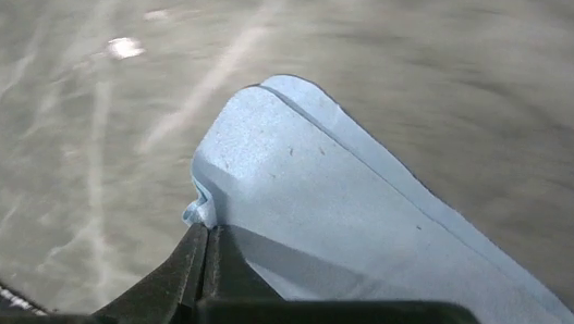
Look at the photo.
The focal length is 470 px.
As far as I can tell, pixel (571, 176) is 11.4 centimeters from the camera.
The real-world distance between pixel (223, 51) and pixel (17, 163) is approximately 9.9 centimeters.
Measured from the camera, pixel (39, 144) is 16.1 centimeters away.
Seen from the camera, pixel (17, 163) lies at a depth of 16.8 centimeters.
The segment joining pixel (571, 176) and pixel (280, 137) has a length of 6.8 centimeters.
